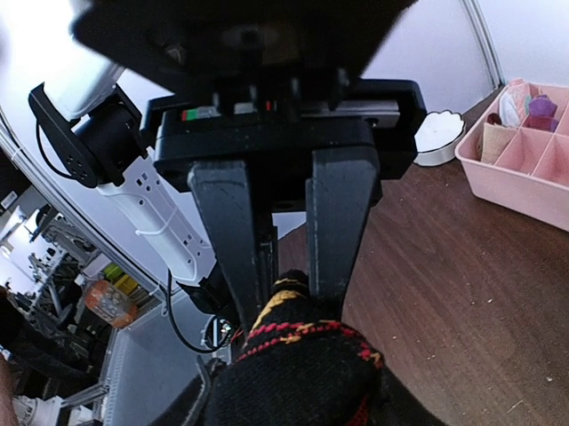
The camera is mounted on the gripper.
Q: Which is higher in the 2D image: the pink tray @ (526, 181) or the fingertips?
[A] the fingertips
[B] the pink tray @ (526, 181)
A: B
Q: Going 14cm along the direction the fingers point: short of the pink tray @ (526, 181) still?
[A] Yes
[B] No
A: A
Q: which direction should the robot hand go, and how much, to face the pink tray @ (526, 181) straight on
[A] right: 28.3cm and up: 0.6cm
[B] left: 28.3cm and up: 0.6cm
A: A
